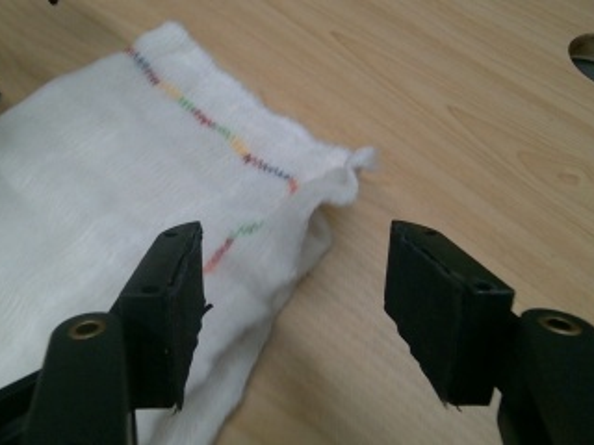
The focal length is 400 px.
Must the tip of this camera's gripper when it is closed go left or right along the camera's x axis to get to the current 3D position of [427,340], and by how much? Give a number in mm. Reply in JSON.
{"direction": "right", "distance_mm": 27}

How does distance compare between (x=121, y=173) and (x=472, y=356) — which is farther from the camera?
(x=121, y=173)

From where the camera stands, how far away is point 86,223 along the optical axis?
0.149 meters

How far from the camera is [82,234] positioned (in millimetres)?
146

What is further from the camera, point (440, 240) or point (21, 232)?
point (21, 232)

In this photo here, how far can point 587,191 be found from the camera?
0.192m

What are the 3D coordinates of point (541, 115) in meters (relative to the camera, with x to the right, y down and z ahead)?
(0.121, -0.054, 0.212)

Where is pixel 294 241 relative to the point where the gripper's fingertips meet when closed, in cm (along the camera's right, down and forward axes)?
(0.0, 0.0, 2.3)

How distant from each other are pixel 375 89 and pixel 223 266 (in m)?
0.127

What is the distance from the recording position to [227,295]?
12.7 cm

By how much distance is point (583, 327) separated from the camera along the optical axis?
0.069 meters

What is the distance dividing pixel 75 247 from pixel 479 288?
134mm

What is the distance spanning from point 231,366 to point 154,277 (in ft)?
0.244

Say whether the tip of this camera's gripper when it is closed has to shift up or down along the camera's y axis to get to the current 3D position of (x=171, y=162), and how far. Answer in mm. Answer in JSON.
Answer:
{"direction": "up", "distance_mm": 31}

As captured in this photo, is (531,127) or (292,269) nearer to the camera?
(292,269)

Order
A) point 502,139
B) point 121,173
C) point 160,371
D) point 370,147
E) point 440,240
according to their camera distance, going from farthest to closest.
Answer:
1. point 502,139
2. point 370,147
3. point 121,173
4. point 440,240
5. point 160,371

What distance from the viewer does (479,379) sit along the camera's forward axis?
0.249 ft

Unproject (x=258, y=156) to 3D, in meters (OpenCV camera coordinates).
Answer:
(-0.016, -0.028, 0.169)

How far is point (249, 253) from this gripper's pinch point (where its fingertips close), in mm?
27

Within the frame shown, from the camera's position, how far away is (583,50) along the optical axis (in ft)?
0.847

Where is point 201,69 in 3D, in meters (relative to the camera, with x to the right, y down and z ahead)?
(-0.045, -0.072, 0.185)

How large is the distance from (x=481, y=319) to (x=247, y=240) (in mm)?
83

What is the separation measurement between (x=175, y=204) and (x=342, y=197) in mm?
64

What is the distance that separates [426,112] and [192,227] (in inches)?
5.99

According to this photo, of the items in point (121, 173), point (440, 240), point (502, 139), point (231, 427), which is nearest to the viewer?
point (440, 240)

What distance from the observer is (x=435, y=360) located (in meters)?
0.081

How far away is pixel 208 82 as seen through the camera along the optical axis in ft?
0.602
